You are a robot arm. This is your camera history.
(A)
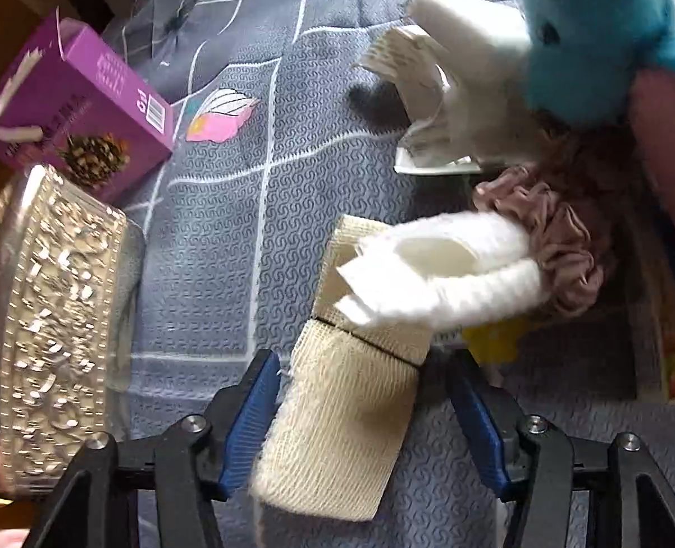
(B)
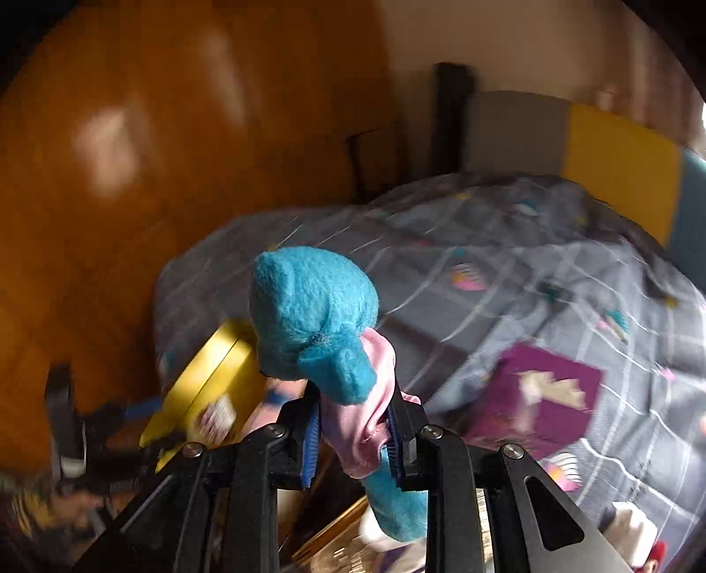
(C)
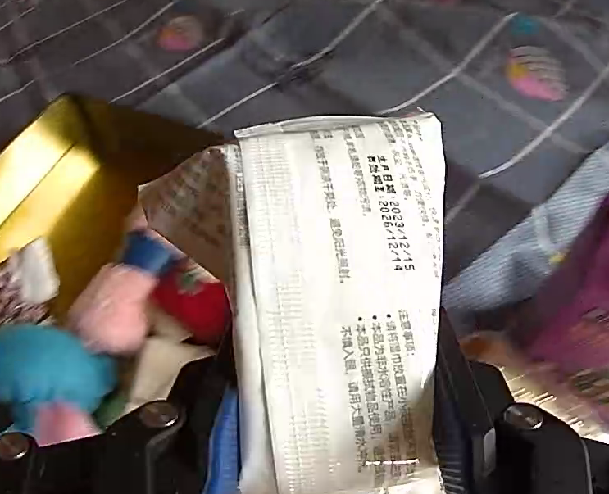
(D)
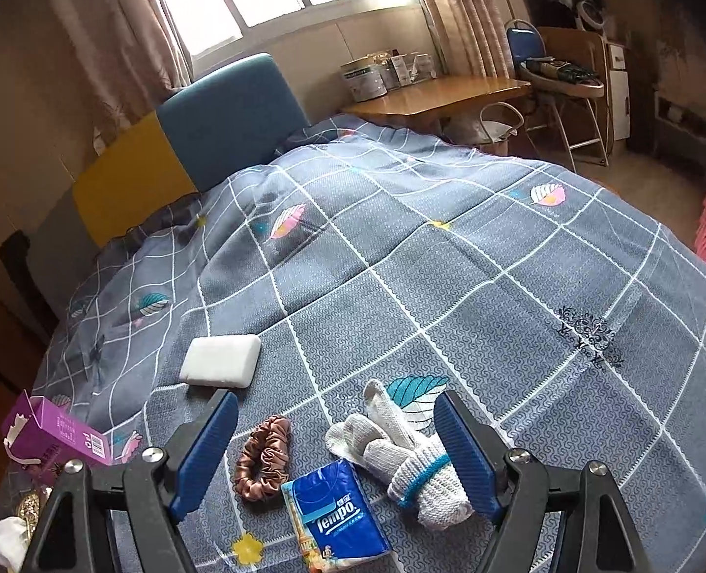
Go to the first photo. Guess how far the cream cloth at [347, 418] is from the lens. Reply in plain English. Close to 10.2 cm.
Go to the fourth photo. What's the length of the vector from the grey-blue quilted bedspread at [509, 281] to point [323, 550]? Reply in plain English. They're about 26.7 cm apart.
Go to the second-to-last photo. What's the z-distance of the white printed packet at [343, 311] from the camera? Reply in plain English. Maybe 9.9 cm.
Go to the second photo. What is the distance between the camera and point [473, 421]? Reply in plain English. 23.6 cm from the camera.
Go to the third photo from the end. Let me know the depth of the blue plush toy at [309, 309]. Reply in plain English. I'd estimate 10.0 cm.
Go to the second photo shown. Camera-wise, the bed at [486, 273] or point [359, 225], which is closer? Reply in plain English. The bed at [486, 273] is nearer.
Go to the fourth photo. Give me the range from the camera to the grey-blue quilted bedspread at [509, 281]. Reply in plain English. 26.1 cm, roughly.
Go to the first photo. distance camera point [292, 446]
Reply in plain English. The depth is 9.5 cm.
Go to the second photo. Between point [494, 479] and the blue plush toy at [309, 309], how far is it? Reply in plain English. approx 8.7 cm
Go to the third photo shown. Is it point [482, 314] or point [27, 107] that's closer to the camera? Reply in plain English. Should be point [482, 314].
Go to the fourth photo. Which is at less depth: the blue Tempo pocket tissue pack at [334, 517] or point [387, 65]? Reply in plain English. Going with the blue Tempo pocket tissue pack at [334, 517].
